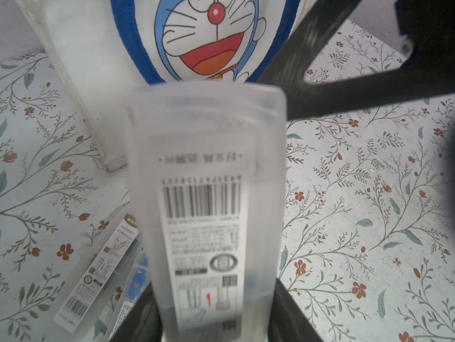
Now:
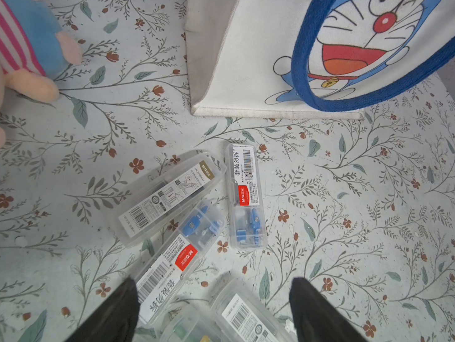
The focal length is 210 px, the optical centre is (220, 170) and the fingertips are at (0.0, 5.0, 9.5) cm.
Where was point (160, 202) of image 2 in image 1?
[94, 279]
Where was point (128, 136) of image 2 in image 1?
[47, 227]
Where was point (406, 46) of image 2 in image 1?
[260, 18]
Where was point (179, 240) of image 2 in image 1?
[126, 308]
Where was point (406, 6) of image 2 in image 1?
out of view
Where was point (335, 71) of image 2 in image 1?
[210, 70]
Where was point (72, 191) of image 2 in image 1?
[3, 314]
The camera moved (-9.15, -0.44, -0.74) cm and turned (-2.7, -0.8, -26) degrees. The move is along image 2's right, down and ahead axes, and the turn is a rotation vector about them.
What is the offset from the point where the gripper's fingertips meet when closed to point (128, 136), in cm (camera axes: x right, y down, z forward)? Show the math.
In image 1: (47, 227)
Lens distortion: small
With the camera's turn undone = (47, 227) rotated by (2.7, 0.8, 26) degrees = (47, 137)
Shift in x = 47 - 128 = -81 px
Pixels from centre = 47 - 220 = -173 px
Depth = (focal length * move right - pixels from centre * move ahead) / shift = (210 * (-9.15) - (-173) * (-0.74)) / (-81) = (-1921.5 - 128.02) / (-81) = -2049.52 / (-81) = 25.3 cm
Right of the camera ~ -11.1 cm
Down from the camera ~ -3.8 cm
From the fingertips = (right, down, depth) - fingertips = (-11.1, -3.8, 25.3) - (0.0, 5.0, 9.5) = (-11.1, -8.8, 15.8) cm
If I closed now, would that point be between the fingertips? no
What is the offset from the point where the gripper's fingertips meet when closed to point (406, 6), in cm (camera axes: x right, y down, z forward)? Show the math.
In image 1: out of view, so can't triangulate
Depth by eye ~ 16.6 cm
Right of the camera ~ 14.8 cm
Down from the camera ~ -12.2 cm
From the fingertips = (right, down, depth) - fingertips = (14.8, -12.2, 16.6) - (0.0, 5.0, 9.5) = (14.8, -17.2, 7.1) cm
If I closed now, would that point be between the fingertips? no
